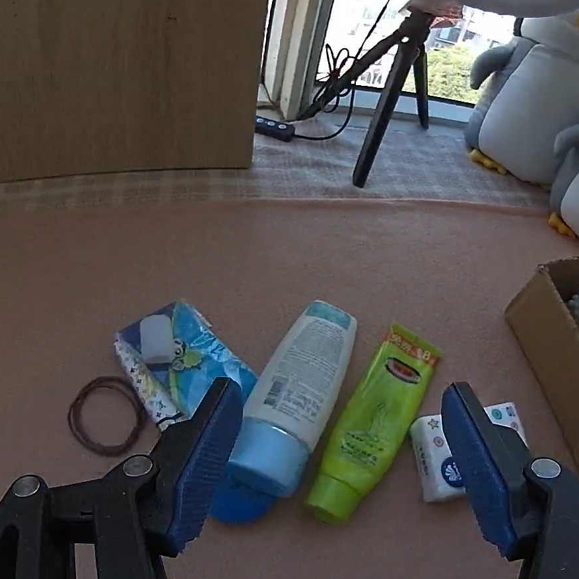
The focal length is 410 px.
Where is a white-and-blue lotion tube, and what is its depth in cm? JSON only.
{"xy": [291, 396], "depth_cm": 22.0}
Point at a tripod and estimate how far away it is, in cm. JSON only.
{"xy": [389, 98], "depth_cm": 38.4}
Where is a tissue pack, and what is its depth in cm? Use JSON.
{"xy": [436, 452], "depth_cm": 22.5}
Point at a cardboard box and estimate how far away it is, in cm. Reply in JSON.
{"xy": [545, 356], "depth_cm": 29.5}
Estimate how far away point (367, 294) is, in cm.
32.6
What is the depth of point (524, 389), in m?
0.298
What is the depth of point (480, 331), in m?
0.328
